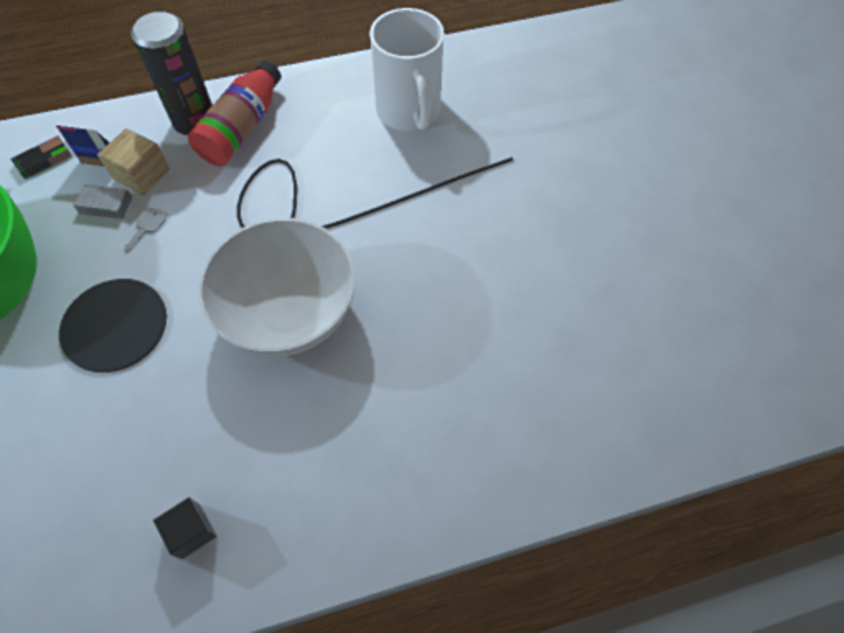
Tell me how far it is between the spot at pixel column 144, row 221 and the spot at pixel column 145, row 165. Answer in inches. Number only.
2.4
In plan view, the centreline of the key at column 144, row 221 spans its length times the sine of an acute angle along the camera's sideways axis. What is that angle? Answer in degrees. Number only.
25
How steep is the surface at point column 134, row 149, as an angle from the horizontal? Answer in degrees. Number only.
1
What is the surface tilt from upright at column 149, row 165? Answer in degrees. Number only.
1
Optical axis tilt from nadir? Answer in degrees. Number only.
28
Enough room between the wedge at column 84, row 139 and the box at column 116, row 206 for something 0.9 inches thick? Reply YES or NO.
YES
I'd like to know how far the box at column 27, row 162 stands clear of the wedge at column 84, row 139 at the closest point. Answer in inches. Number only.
0.5
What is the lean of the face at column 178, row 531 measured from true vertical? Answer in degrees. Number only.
90
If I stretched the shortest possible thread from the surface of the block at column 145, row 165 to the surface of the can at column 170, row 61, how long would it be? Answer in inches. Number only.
1.8
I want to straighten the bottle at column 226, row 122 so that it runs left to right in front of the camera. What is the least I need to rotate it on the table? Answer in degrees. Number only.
65
